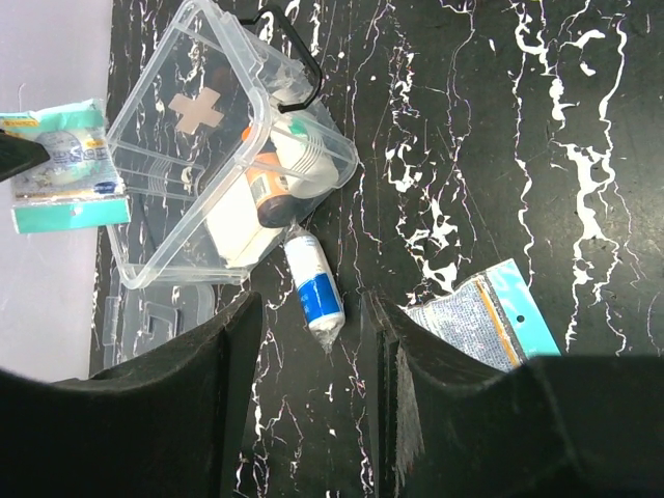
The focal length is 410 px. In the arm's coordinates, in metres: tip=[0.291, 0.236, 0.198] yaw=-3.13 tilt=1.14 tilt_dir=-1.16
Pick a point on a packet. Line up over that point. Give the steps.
Packet: pixel (75, 191)
Going straight down, the gripper lands at: (478, 298)
Error right in the image ≈ -0.243 m
Error up in the image ≈ 0.082 m
Image right, in the arm's axes = (cos(yaw), sin(yaw)) = (cos(-3.13), sin(-3.13)) = (-1.000, -0.012)
Image up, in the arm's axes = (-sin(yaw), cos(yaw)) = (0.012, -1.000)
Move = error right * image right + error up * image up = -0.243 * (-1.000, -0.012) + 0.082 * (0.012, -1.000) = (0.244, -0.079) m
Goal = tip + move = (0.291, 0.236) + (0.244, -0.079) = (0.535, 0.157) m
Length of the move = sqrt(0.244^2 + (-0.079)^2) = 0.256 m
Lined up already (within 0.02 m)? 0.256 >= 0.02, so no
